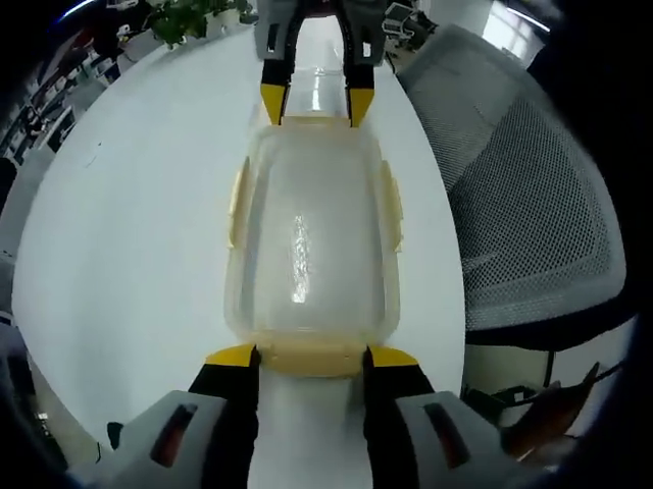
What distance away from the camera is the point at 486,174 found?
0.176m

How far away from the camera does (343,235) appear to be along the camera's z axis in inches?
5.93

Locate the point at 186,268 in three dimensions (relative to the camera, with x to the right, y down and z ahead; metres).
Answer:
(-0.115, 0.019, 0.159)

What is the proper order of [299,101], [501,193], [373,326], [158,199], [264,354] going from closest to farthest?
[264,354], [373,326], [501,193], [158,199], [299,101]

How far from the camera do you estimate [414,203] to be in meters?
0.185

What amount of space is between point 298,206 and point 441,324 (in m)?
0.148

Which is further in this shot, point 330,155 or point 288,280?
point 330,155

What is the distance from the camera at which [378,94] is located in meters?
0.253

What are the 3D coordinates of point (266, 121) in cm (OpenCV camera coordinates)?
(-6.4, -14.8, 22.0)

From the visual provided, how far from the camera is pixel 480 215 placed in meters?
0.179

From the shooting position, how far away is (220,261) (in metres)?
0.162

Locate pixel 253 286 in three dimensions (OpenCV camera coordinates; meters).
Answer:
(-0.045, 0.027, 0.139)

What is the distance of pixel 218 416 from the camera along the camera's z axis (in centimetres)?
4.6

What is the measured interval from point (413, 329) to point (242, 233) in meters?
0.148

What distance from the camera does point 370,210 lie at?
0.521 feet

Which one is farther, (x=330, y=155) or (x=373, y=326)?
(x=330, y=155)

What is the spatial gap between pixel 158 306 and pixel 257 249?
0.365ft

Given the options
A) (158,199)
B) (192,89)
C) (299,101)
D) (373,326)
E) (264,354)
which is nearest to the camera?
(264,354)

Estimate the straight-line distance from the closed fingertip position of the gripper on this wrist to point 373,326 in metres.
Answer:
0.037

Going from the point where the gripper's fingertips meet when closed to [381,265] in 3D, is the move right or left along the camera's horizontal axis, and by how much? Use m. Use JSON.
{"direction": "right", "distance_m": 0.044}

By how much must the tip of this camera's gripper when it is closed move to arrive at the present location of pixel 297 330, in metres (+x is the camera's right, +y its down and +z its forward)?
(-0.012, 0.002, 0.004)

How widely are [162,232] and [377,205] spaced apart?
0.198m

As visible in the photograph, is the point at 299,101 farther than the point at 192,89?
No

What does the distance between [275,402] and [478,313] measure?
19.0cm

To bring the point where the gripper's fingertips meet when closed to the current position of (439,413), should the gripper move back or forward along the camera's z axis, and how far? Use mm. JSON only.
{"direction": "back", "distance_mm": 79}

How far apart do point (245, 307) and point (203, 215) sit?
0.099 metres

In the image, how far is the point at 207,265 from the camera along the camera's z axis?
0.161m
